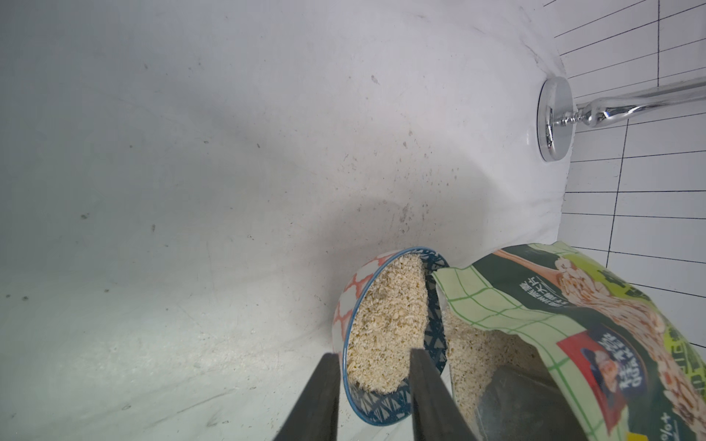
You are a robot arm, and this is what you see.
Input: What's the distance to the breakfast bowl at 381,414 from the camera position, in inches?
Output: Roughly 7.0 in.
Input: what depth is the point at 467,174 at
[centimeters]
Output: That's 31.5 cm.
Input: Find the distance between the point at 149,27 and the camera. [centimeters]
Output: That's 11.8 cm.
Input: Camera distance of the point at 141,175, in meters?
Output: Maybe 0.121 m.
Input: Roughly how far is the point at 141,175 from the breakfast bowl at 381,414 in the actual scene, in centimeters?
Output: I get 20.1 cm.
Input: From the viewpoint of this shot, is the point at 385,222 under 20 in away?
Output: Yes
